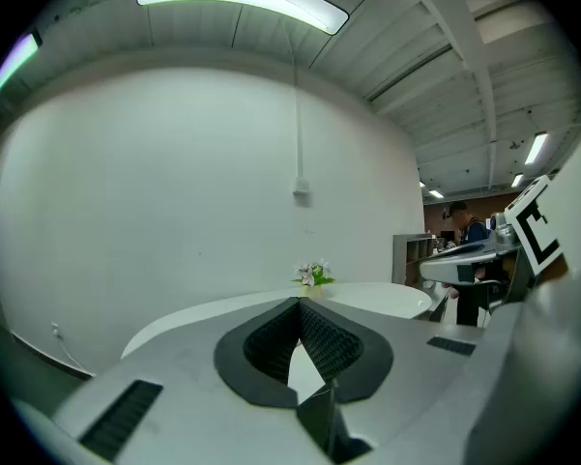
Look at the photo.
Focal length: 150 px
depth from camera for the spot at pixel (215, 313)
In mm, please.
486 mm
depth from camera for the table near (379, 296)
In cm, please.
60.0 cm
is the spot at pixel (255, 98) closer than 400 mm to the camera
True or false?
False
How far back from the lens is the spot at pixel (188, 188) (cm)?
59.0 cm
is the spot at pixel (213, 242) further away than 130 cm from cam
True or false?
False
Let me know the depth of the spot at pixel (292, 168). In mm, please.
802 mm
